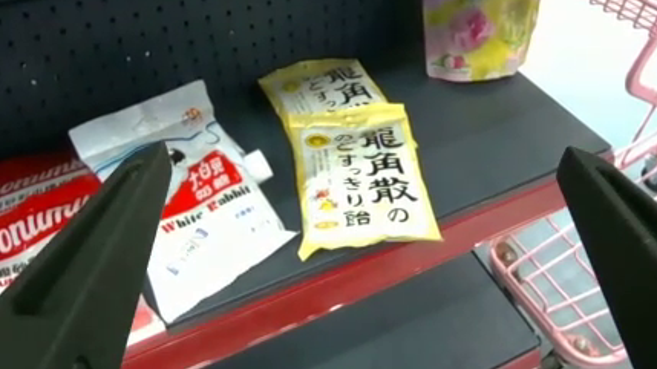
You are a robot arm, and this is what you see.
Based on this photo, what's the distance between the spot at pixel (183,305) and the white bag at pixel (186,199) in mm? About 97 mm.
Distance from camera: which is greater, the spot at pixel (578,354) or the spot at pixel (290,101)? The spot at pixel (578,354).
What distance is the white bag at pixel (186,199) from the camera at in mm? About 466 mm.
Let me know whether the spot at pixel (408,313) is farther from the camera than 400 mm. Yes.
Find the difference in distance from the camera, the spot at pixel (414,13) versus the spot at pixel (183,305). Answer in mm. About 228 mm.
